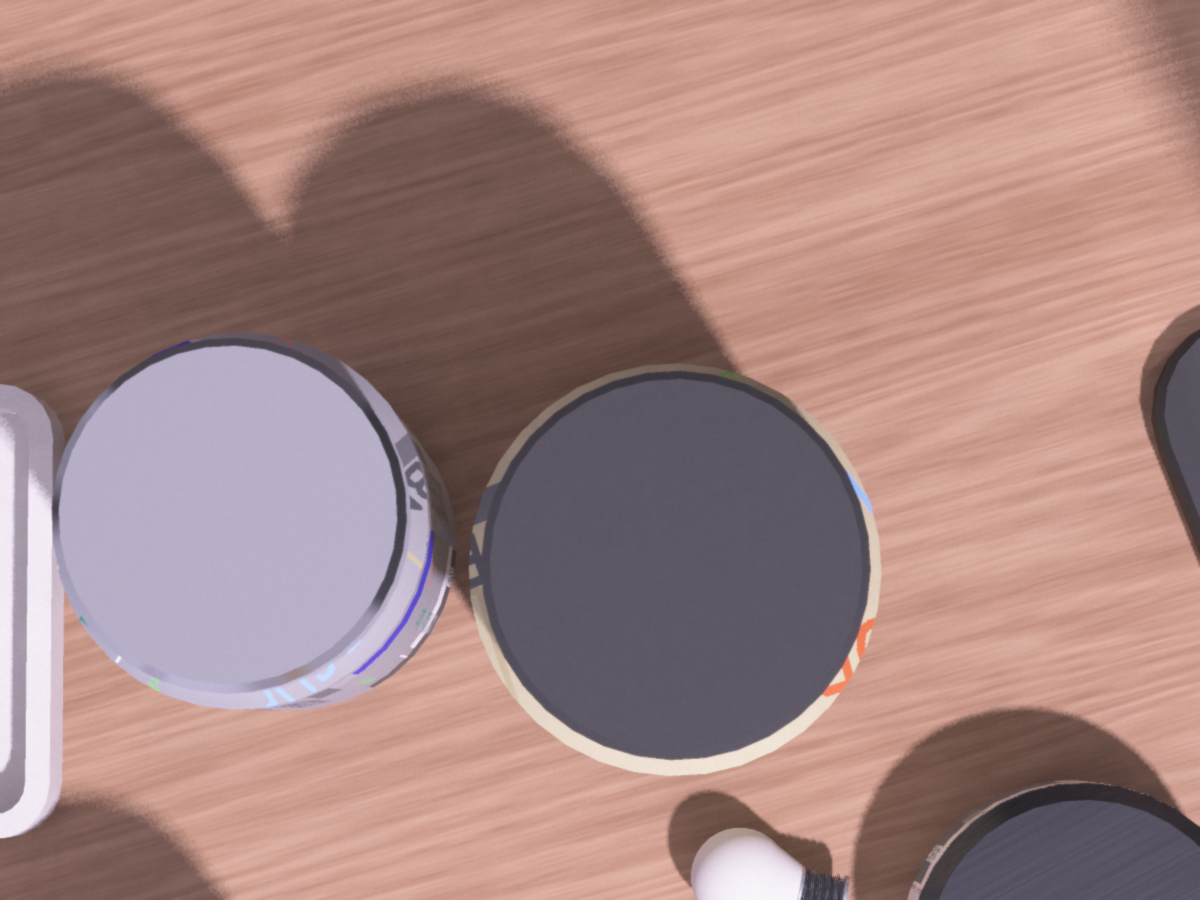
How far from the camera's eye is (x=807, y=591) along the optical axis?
649 mm

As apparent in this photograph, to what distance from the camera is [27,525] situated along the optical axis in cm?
78.5

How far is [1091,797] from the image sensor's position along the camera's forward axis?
74.5cm

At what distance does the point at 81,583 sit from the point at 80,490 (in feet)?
0.07

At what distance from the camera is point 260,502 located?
658 mm

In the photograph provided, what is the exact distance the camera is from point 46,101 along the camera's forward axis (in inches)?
31.41

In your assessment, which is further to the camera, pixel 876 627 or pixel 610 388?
pixel 876 627

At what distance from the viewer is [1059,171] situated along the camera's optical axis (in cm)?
79.3

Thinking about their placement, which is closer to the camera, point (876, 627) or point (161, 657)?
point (161, 657)

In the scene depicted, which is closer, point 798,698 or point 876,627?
point 798,698

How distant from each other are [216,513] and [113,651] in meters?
0.04

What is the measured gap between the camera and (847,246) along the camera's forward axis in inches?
31.17

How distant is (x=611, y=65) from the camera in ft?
2.61

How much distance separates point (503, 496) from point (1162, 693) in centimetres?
21.4

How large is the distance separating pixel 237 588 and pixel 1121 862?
0.23 metres

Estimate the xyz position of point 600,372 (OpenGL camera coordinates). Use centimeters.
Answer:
(0.0, 2.0, -79.0)

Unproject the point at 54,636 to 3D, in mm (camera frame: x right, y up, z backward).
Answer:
(-136, -47, -774)

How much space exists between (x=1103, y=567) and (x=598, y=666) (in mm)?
187

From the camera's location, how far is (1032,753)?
0.78m

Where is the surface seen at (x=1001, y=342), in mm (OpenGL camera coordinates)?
(102, 27, -789)

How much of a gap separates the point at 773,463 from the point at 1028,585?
0.15 meters
